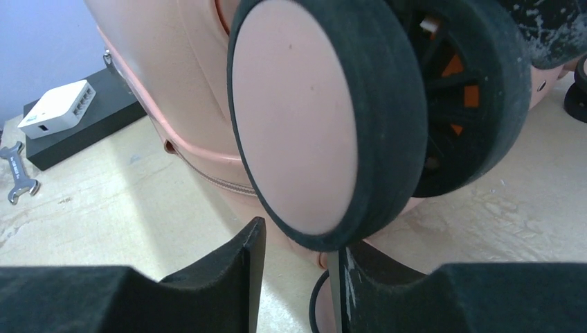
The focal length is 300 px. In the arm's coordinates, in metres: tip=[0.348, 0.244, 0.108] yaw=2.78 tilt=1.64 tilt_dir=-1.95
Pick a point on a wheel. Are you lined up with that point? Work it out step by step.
Wheel: at (327, 97)
Spot straight below the gripper: (322, 304)
Gap right in the image ≈ 0.025 m
Gap up in the image ≈ -0.047 m, after correcting for the viewing angle (in raw pixels, the point is above the landing spot)
Image right, in the arm's axes = (cos(yaw), sin(yaw)) = (cos(2.78), sin(2.78)) = (-0.935, 0.354)
Image up, in the arm's axes = (-sin(yaw), cos(yaw)) = (-0.354, -0.935)
Move = gap right × image right + gap up × image up = 0.025 × (-0.935, 0.354) + (-0.047) × (-0.354, -0.935) = (-0.007, 0.053) m
Goal = tip + move = (0.348, 0.244) + (-0.007, 0.053) = (0.341, 0.297) m
Length of the move = √((-0.007)² + 0.053²) = 0.053 m
Lined up (within 0.02 m)? 0.053 ≥ 0.02, so no
